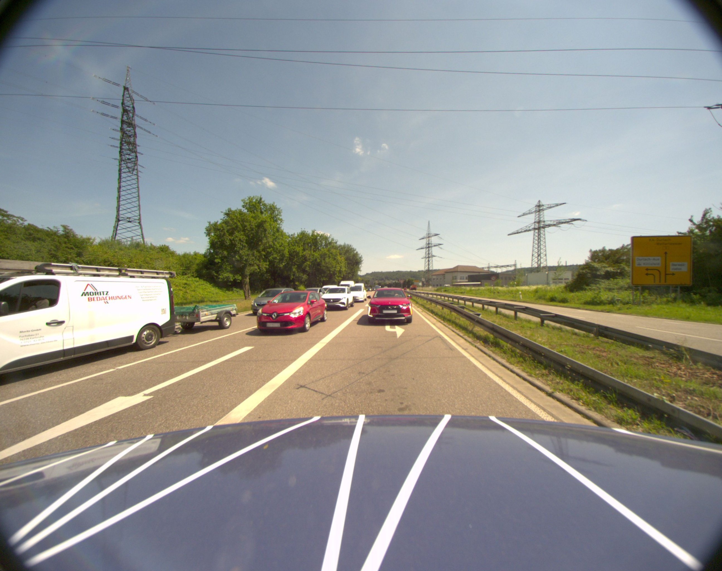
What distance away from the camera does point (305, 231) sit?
3890 centimetres

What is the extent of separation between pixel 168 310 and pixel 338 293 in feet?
42.3

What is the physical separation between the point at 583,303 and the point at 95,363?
29599 mm

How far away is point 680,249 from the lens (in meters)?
17.2

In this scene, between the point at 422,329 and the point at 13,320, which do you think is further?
the point at 422,329

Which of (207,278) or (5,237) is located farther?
(207,278)

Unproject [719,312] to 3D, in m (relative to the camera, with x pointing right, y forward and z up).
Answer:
(21.02, 14.94, -1.44)

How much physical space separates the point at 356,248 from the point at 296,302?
206ft

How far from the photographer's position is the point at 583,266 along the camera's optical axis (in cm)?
3358

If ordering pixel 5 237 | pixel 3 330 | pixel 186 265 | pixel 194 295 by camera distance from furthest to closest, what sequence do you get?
pixel 186 265
pixel 194 295
pixel 5 237
pixel 3 330

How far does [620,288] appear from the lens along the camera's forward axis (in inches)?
1039

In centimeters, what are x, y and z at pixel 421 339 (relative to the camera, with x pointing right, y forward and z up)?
(186, 802, -161)

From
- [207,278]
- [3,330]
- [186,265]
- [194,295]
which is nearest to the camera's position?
[3,330]

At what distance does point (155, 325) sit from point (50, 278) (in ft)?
7.75

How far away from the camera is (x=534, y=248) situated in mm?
66037

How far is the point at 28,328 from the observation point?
4.47 meters

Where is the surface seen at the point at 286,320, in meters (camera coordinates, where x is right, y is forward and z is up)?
(-2.44, 8.13, -1.02)

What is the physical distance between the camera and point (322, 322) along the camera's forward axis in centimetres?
1122

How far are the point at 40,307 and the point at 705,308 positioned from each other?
98.1 feet

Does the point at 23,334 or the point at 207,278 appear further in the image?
the point at 207,278

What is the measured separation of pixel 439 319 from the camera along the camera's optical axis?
38.3 ft

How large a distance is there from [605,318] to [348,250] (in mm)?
59728

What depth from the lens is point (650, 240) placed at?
1737cm
